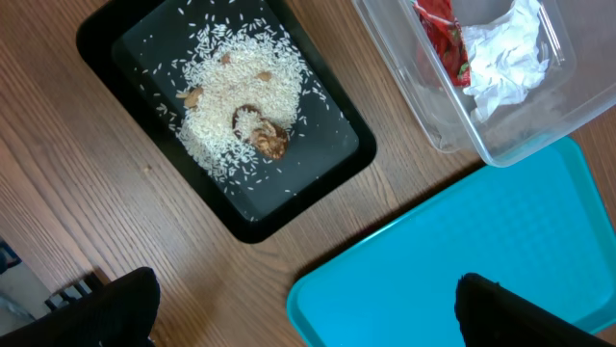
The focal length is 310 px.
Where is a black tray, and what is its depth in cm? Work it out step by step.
Pixel: (332, 152)
Edge pixels: (161, 148), (302, 29)
Span in the image = sqrt((302 - 161)^2 + (148 - 29)^2) = 185 px
Physical span ≈ 19.9 cm
Depth = focal length * physical span / span in the image = 310 * 19.9 / 185 = 33.3 cm
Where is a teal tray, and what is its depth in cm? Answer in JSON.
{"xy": [514, 226], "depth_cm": 40.6}
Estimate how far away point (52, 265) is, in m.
0.367
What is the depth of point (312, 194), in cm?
37.0
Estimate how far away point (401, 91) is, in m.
0.356
